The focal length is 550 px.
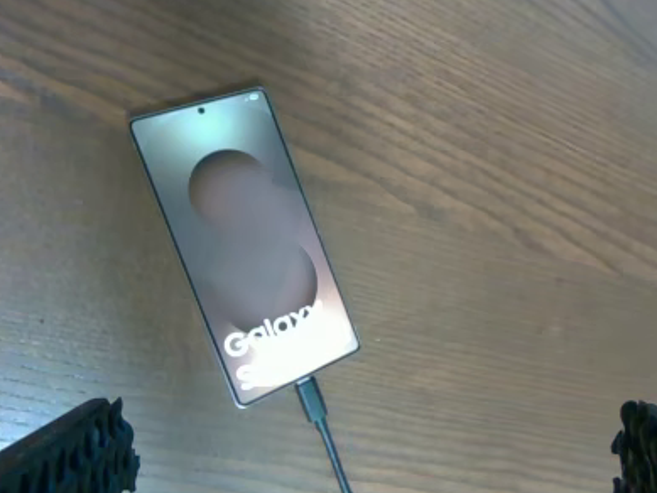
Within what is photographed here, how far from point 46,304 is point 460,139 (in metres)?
0.267

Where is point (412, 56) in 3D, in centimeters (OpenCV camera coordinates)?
(5.8, -12.9, 36.7)

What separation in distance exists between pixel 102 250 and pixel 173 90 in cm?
9.4

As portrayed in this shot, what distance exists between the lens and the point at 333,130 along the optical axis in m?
0.341

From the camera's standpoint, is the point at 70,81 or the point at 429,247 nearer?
the point at 70,81

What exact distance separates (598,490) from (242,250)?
12.52 inches

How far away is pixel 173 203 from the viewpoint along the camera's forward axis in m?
0.297

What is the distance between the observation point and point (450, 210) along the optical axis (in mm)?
366

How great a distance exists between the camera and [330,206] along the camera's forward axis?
0.336 m

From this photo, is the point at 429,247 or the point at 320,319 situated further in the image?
the point at 429,247

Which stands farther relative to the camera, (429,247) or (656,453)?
(429,247)

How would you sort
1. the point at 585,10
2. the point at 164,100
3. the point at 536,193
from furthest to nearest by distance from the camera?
the point at 585,10
the point at 536,193
the point at 164,100

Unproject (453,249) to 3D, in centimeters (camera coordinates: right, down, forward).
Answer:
(8.5, 0.2, 36.4)

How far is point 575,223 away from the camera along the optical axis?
16.01 inches

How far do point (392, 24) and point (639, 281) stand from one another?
0.284m

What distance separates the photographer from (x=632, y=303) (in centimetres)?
42.2

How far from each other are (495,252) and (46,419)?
0.281 m

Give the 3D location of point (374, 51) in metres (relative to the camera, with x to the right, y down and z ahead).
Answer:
(0.030, -0.128, 0.356)

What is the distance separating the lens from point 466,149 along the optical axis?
1.234ft

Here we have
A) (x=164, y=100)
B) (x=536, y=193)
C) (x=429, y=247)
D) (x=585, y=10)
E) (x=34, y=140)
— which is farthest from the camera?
(x=585, y=10)

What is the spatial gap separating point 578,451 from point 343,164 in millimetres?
270

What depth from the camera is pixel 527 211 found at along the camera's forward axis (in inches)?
15.39

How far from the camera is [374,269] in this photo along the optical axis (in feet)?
1.121
